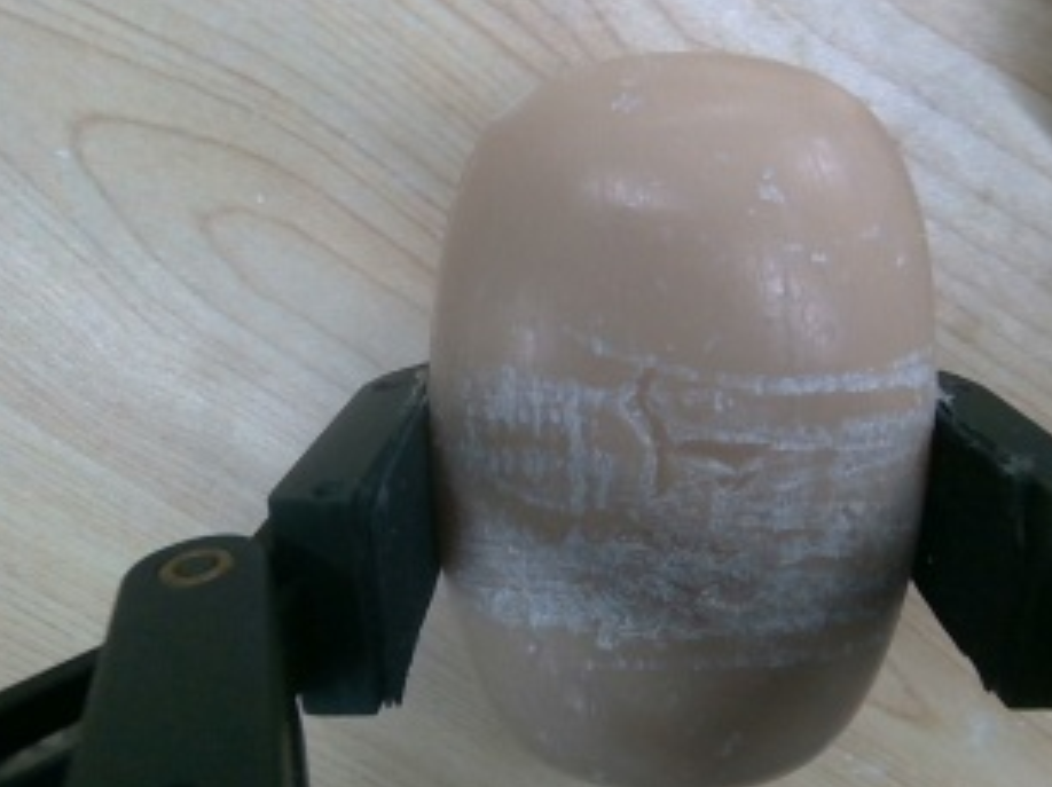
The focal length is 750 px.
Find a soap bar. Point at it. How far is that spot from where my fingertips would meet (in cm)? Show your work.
Where the fingertips would meet: pixel (682, 452), depth ~ 11.2 cm
Soap bar: pixel (682, 390), depth ~ 7.1 cm
Ahead = object depth - fingertip depth = 7.1 - 11.2 = -4.1 cm
Right of the fingertips ~ -0.3 cm
Down from the fingertips ~ -0.9 cm
Straight-line distance = sqrt(ahead**2 + right**2 + down**2) = sqrt((-4.1)**2 + (-0.3)**2 + (-0.9)**2) = 4.2 cm
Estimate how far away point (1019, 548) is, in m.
0.07
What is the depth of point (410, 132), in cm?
11.0
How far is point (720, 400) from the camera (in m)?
0.07
